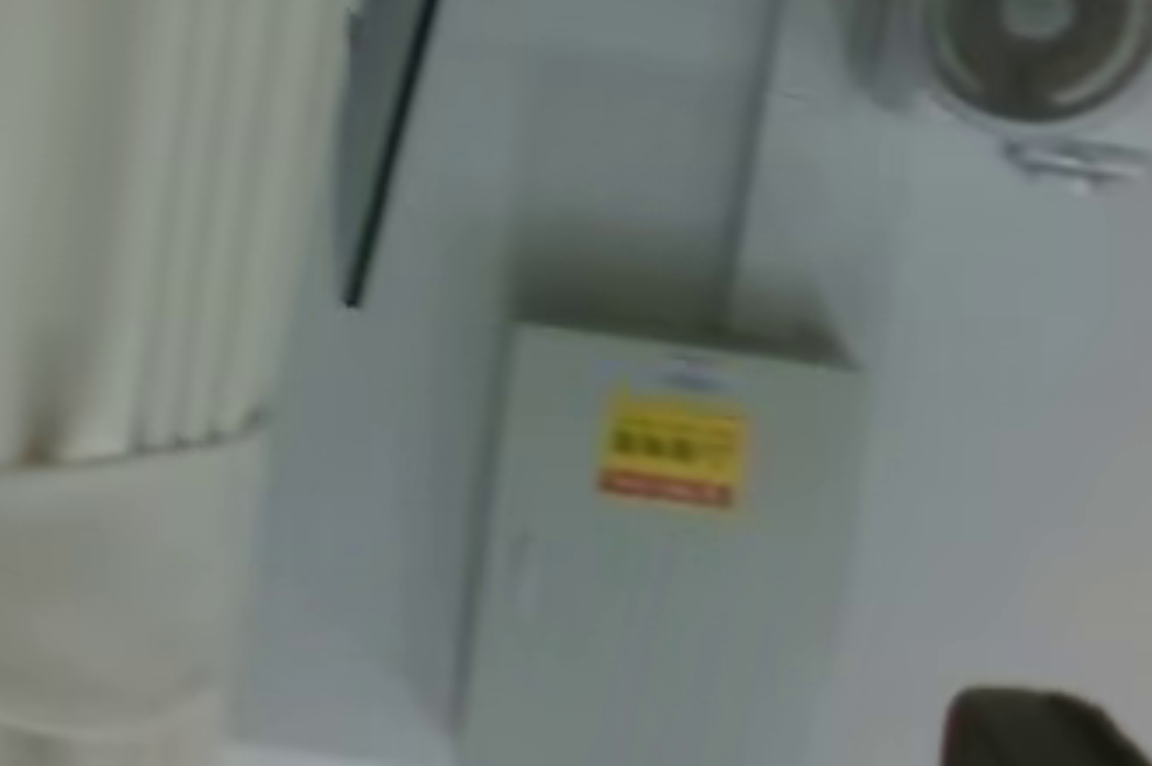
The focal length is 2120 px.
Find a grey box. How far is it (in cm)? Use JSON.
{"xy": [667, 568], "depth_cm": 340.7}
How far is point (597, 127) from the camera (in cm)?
339.5
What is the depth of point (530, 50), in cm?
339.1
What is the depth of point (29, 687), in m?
0.767
